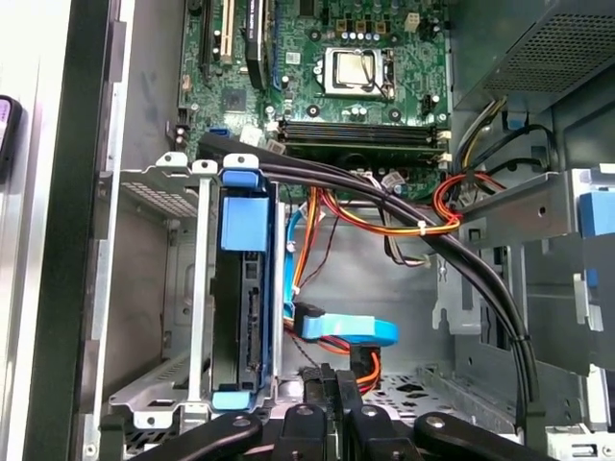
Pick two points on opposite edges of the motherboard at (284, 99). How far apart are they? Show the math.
Actual span ≈ 24.5 cm
Edge pixels: (179, 99), (447, 99)
Span in pixels = 447 − 179 = 268 px
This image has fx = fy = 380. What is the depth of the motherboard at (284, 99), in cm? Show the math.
Depth = focal length × actual span / span in pixels = 380 × 24.5 / 268 = 34.7 cm
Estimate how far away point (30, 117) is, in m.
0.345
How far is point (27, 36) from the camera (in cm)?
35.5
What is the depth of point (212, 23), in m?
0.344
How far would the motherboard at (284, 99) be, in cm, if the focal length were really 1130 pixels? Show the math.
Depth = focal length × actual span / span in pixels = 1130 × 24.5 / 268 = 103.3 cm
